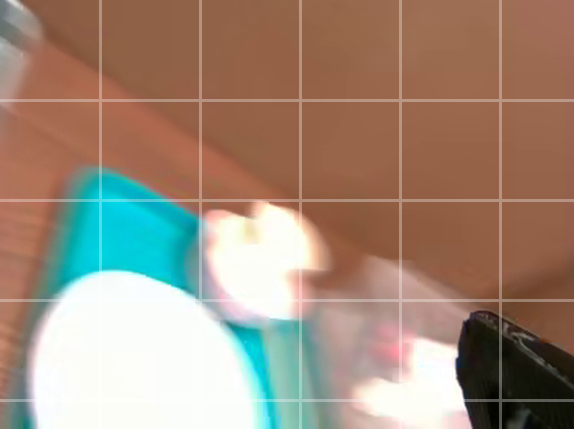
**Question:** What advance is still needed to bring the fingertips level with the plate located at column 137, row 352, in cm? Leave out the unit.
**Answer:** 21.3

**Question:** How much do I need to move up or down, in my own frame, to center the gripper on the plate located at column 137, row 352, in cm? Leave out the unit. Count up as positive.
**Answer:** -24.2

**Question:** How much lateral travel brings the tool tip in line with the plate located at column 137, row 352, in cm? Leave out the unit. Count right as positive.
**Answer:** -6.6

